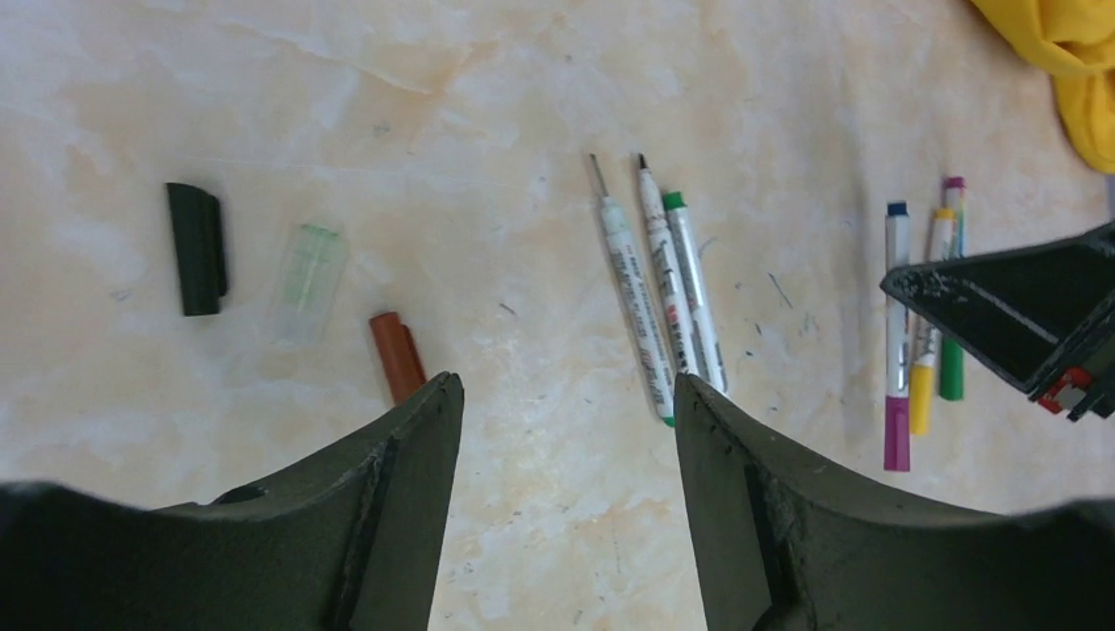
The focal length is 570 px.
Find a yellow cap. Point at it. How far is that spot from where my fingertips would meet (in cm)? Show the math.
Where the fingertips would meet: at (567, 389), depth ≈ 14.9 cm
Yellow cap: at (923, 371), depth ≈ 34.2 cm
Forward = object depth − fingertip depth = 34.2 − 14.9 = 19.3 cm
Right of the fingertips ≈ 21.7 cm
Down from the fingertips ≈ 1.5 cm
Distance = √(forward² + right² + down²) = √(19.3² + 21.7² + 1.5²) = 29.1 cm
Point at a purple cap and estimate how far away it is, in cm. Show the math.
Pixel: (896, 430)
Opposite edges: (897, 397), (897, 471)
Size in pixels = 471 − 397 = 74 px
True size ≈ 4.1 cm
Depth = focal length × true size ÷ size in pixels = 570 × 4.1 ÷ 74 = 31.6 cm
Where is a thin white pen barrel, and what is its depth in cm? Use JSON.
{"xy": [896, 222], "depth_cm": 29.7}
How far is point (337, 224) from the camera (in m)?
0.20
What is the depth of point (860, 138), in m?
0.33
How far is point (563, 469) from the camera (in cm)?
24.5
